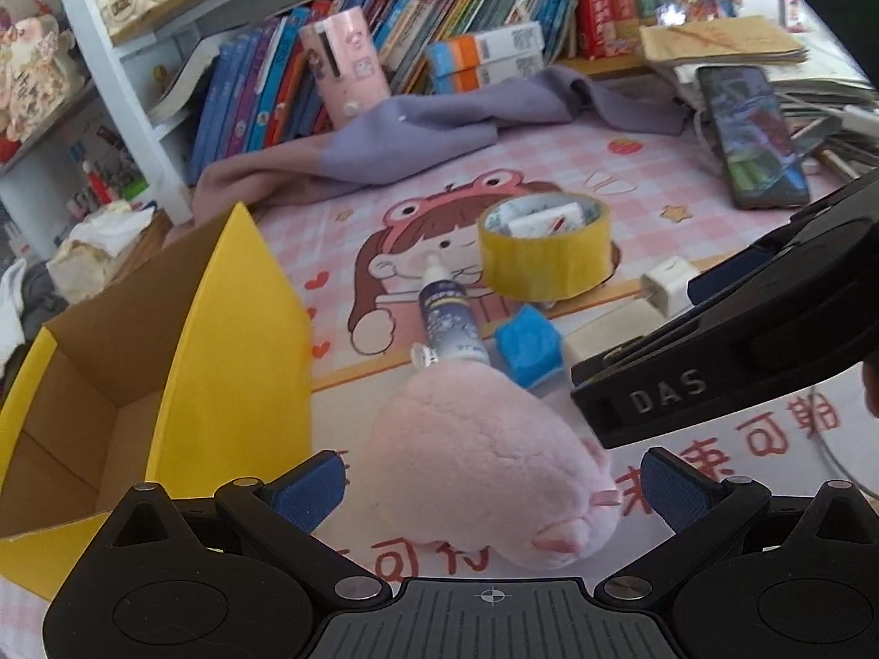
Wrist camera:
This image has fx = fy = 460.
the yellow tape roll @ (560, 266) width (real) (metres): 0.08
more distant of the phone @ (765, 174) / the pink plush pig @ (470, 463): phone
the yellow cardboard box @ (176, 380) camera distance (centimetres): 15
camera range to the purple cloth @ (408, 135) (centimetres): 45
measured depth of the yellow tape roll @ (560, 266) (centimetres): 27
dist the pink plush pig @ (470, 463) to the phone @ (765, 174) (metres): 0.34
